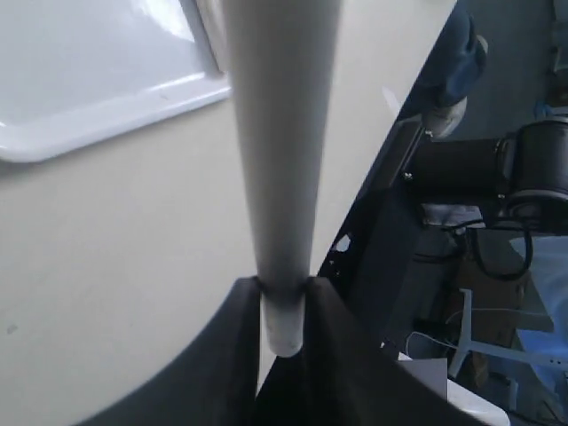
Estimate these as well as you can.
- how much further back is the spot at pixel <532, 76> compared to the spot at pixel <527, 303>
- Around 28.9 inches, I think.
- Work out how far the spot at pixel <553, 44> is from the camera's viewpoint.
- Close to 120.2 inches.
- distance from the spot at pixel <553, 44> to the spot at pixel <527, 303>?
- Best guess: 77.4 inches.
